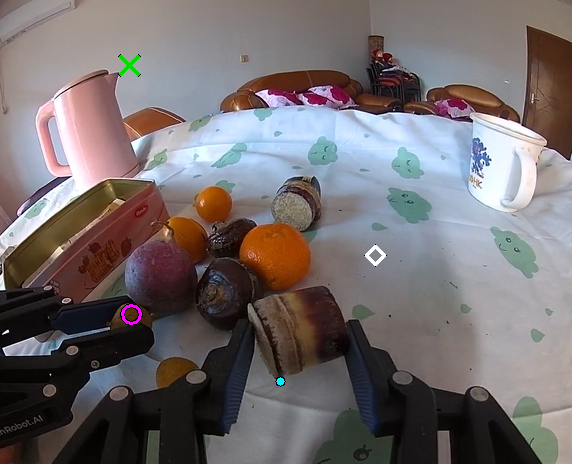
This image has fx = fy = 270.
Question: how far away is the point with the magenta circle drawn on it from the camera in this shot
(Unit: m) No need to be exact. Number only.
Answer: 0.13

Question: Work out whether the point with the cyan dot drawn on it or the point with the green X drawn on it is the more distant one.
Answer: point with the green X drawn on it

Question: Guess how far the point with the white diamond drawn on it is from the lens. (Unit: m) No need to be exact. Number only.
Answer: 0.19

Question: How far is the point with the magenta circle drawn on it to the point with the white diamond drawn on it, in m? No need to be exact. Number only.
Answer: 0.17

